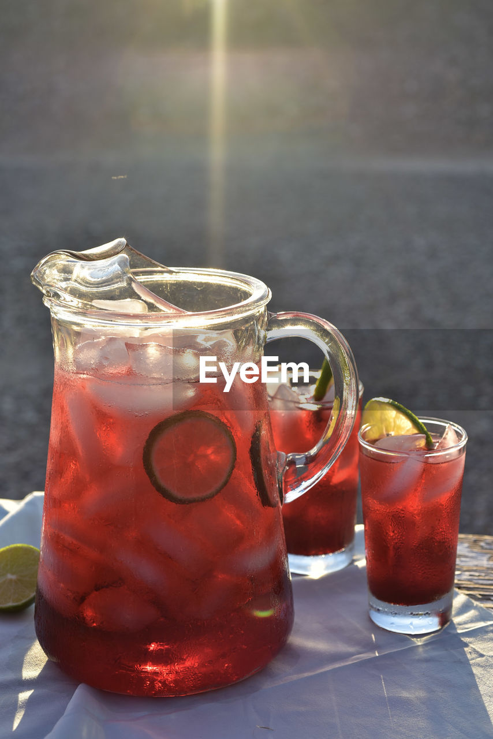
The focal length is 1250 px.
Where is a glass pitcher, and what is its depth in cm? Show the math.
Position in the image: (168, 472)
Opposite edges: (165, 694), (172, 269)
Size in the image = sqrt((172 - 165)**2 + (694 - 269)**2) = 425 px
Physical size ~ 22.7 cm
Depth = focal length * physical size / size in the image = 1250 * 22.7 / 425 = 66.8 cm
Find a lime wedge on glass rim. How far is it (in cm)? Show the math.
Position in the image: (392, 421)
Opposite edges: (363, 412), (430, 434)
Size in the image = sqrt((430 - 363)**2 + (434 - 412)**2) = 71 px
Physical size ~ 4.3 cm
Depth = focal length * physical size / size in the image = 1250 * 4.3 / 71 = 75.7 cm
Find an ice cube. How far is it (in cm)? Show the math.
Position in the image: (118, 609)
Opposite edges: (81, 607), (159, 614)
Size in the image = sqrt((159 - 81)**2 + (614 - 607)**2) = 78 px
Physical size ~ 4.1 cm
Depth = focal length * physical size / size in the image = 1250 * 4.1 / 78 = 65.7 cm
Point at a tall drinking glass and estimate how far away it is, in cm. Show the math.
Position in the image: (411, 525)
Opposite edges: (407, 633), (421, 418)
Size in the image = sqrt((421 - 407)**2 + (633 - 418)**2) = 215 px
Physical size ~ 12.7 cm
Depth = focal length * physical size / size in the image = 1250 * 12.7 / 215 = 73.8 cm
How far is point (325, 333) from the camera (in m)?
0.72
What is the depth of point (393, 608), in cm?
74.7
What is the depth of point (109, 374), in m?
0.66
